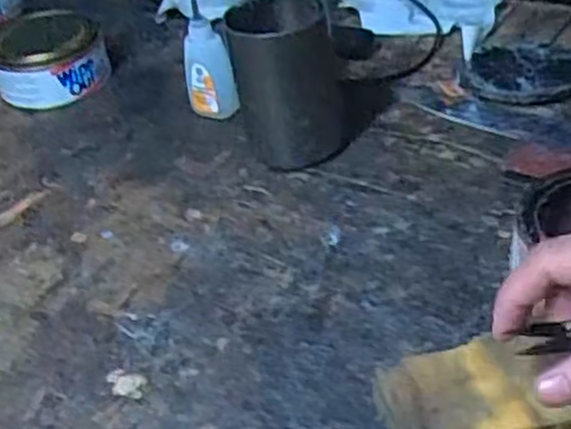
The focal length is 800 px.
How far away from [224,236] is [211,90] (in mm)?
140

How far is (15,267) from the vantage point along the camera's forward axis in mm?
544

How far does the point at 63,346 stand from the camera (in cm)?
48.3

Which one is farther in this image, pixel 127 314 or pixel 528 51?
pixel 528 51

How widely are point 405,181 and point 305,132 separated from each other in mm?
80

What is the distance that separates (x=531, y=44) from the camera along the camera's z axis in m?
0.668

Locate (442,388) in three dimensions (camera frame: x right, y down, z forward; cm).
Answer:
(7.6, 8.4, 38.2)

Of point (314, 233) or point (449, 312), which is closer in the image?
point (449, 312)

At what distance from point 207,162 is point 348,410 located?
0.252m

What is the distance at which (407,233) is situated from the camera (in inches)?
20.86

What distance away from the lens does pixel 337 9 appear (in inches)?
29.32

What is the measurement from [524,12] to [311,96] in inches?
10.32

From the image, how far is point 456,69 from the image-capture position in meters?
0.661

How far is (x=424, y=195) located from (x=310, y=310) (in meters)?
0.127

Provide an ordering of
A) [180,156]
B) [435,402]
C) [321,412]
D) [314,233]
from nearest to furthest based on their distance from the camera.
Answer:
[435,402]
[321,412]
[314,233]
[180,156]

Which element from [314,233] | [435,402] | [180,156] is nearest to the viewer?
[435,402]

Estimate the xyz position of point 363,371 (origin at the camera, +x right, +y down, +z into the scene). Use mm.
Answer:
(44, 89, 451)

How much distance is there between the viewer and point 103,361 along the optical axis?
471mm

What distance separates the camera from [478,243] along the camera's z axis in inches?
20.36

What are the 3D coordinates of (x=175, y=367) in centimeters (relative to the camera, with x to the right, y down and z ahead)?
(-6.5, 8.9, 46.7)

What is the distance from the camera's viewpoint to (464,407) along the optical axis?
0.373 meters

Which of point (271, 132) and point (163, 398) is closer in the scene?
point (163, 398)

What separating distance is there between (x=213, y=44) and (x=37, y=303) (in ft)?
0.768
